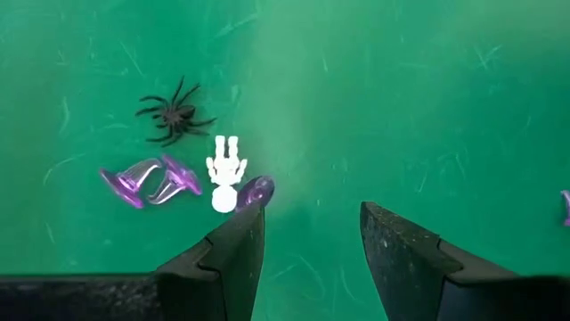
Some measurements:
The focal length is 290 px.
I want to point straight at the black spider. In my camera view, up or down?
Up
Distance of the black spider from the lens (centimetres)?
Approx. 13.8 cm
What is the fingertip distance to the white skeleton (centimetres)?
Approx. 4.9 cm
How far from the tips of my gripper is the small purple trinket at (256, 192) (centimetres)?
Approx. 4.2 cm
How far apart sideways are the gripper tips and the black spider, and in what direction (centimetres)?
6.4 cm to the left
